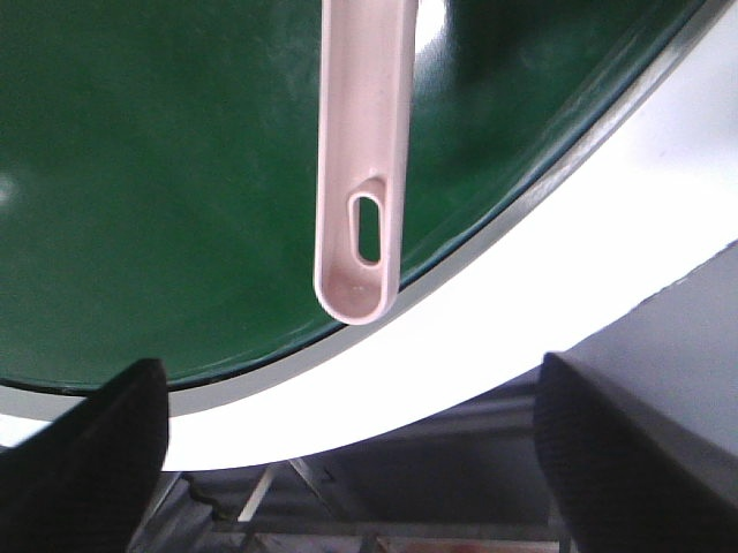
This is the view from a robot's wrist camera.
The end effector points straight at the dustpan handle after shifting 0.2 inches to the right and 0.9 inches up.
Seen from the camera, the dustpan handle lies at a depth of 8.0 inches.
